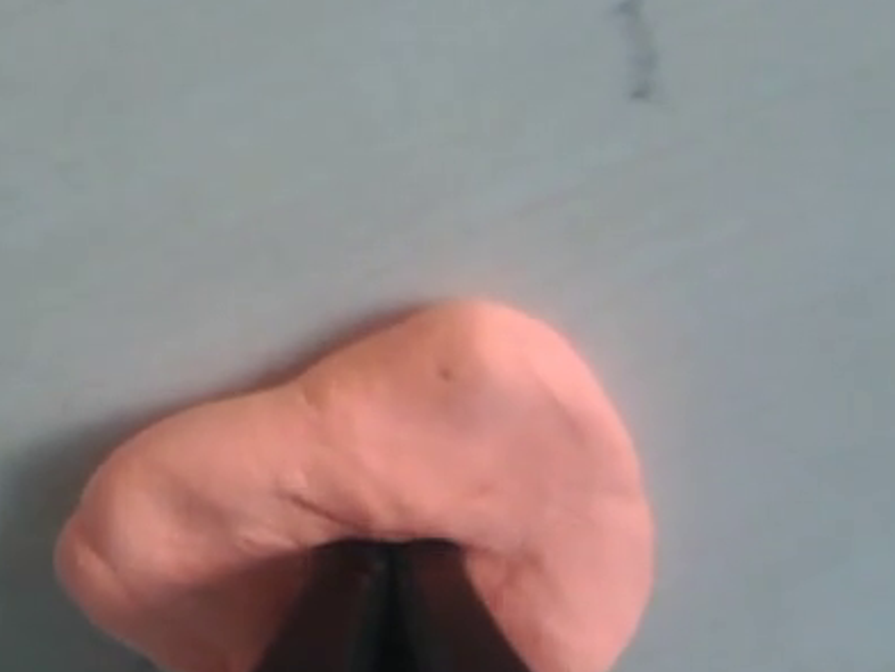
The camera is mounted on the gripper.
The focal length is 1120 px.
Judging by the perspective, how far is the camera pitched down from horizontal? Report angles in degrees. about 61°
